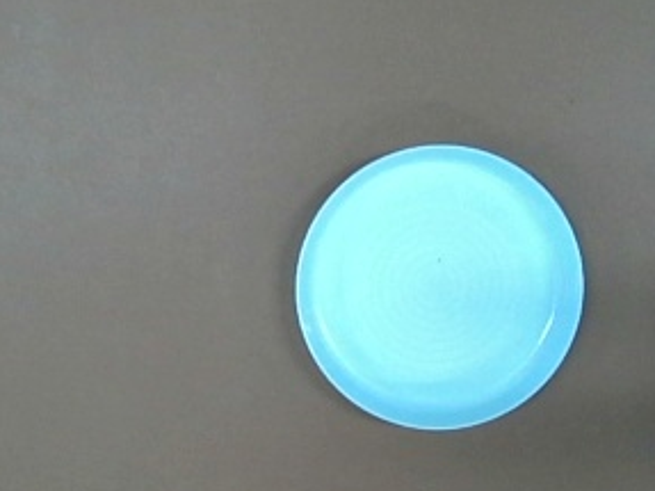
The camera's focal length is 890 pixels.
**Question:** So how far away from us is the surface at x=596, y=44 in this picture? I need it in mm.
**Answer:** Roughly 591 mm from the viewpoint.

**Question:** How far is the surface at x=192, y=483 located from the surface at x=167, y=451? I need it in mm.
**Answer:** approx 28 mm

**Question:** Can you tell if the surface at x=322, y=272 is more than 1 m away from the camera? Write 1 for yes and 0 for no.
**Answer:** 0

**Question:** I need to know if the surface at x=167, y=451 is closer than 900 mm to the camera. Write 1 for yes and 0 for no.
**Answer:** 1

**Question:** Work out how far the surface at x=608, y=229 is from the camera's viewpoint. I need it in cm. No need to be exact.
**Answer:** Roughly 60 cm from the viewpoint.

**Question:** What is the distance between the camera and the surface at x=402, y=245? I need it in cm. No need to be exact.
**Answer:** Estimated at 59 cm.

